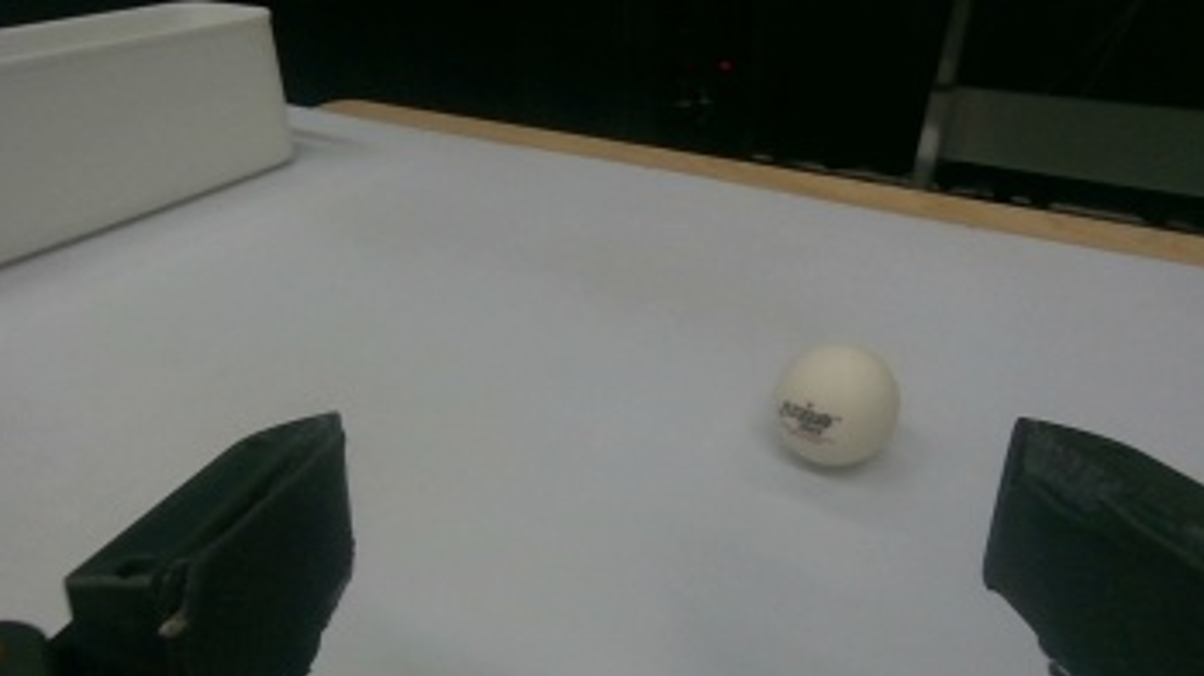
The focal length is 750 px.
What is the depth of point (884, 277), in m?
0.36
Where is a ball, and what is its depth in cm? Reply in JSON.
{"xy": [836, 405], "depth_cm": 22.8}
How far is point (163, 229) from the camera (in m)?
0.43
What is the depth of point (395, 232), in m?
0.42
